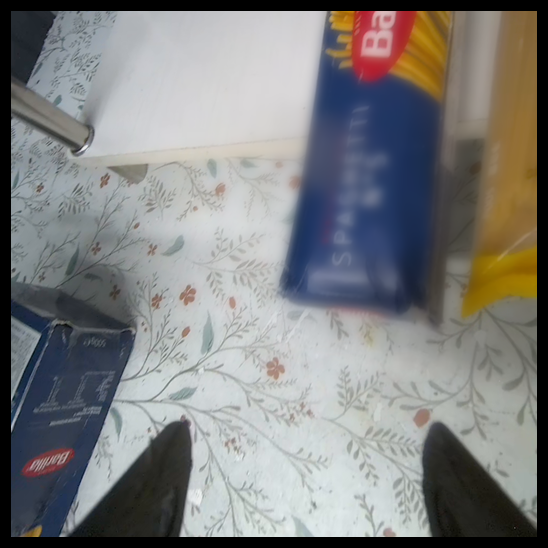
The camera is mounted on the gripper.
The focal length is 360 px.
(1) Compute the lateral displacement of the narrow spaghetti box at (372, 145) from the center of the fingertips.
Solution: Right: 30 mm.
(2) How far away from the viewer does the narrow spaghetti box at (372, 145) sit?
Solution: 154 mm.
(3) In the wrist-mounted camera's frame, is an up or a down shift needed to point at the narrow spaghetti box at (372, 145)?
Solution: Up.
